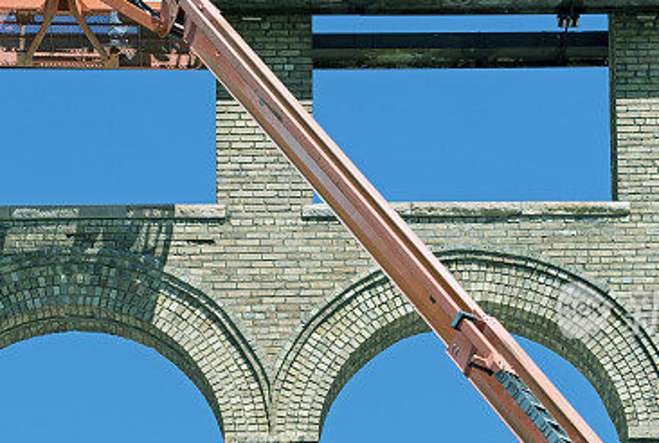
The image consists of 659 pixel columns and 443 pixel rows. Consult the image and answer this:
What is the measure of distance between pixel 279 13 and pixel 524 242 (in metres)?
3.48

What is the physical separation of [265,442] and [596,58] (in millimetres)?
5809

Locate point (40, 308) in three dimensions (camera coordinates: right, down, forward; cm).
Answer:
(-293, 88, 3104)

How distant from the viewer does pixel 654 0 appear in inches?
1248

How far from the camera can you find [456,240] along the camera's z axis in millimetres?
31233

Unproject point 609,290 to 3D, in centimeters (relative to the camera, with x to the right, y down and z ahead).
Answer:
(283, 70, 3122)

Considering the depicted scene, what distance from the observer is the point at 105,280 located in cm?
3111

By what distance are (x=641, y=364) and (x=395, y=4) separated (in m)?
4.48

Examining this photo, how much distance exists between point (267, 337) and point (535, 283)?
9.11ft

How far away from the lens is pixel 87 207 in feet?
103

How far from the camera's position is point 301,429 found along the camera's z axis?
30755mm

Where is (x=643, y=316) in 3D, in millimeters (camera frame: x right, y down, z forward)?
(3177, 957, 31175)

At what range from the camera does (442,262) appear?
1221 inches

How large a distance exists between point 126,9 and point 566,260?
5119 millimetres

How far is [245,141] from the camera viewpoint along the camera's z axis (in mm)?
31619

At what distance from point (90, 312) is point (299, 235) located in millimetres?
2265

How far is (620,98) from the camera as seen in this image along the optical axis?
3183 cm

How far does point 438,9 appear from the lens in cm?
3194
